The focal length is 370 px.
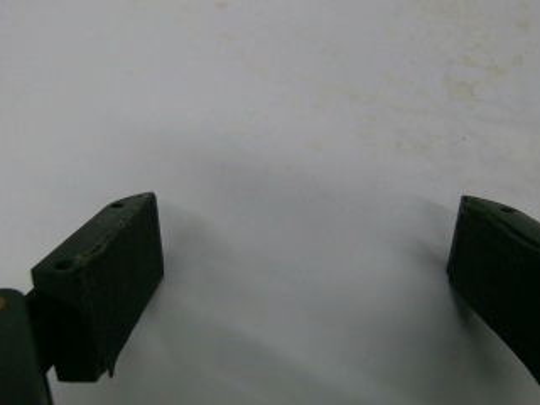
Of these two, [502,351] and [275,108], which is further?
[275,108]

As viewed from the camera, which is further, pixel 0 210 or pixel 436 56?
pixel 436 56

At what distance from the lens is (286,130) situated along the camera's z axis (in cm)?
12.5

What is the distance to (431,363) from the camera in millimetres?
93

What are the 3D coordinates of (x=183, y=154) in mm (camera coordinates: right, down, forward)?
(-28, -16, 121)

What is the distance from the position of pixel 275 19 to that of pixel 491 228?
0.119 m

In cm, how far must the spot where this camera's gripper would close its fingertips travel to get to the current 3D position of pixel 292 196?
0.9

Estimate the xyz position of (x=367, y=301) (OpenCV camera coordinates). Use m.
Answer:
(0.027, 0.027, 0.100)

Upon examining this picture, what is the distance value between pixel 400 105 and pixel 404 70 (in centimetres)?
1.8

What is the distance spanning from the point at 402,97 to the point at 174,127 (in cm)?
8.2

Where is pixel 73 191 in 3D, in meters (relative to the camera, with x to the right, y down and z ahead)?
(-0.061, -0.003, 0.114)

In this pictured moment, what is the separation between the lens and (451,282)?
101 millimetres

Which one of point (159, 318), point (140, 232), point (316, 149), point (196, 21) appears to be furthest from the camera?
point (196, 21)

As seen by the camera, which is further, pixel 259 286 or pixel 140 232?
pixel 259 286

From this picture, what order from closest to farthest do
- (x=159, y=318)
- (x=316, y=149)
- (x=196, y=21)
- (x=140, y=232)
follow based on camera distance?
(x=140, y=232) → (x=159, y=318) → (x=316, y=149) → (x=196, y=21)

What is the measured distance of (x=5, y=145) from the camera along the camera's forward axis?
0.122 m

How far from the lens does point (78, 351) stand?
60 millimetres

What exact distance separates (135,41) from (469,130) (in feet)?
0.424

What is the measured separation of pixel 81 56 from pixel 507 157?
0.158 meters

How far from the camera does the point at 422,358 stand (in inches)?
3.68

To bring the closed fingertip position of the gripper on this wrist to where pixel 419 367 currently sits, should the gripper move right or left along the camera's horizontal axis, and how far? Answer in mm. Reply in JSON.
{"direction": "right", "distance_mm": 28}

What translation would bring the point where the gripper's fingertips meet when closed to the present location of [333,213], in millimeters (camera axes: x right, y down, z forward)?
(9, -3, -1)

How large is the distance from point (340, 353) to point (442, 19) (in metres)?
0.140

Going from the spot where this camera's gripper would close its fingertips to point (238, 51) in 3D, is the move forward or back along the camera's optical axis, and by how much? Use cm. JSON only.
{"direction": "forward", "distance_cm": 3.0}

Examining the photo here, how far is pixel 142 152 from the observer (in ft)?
0.397

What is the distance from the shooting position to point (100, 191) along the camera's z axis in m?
0.114

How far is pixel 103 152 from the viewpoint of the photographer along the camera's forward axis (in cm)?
12.1
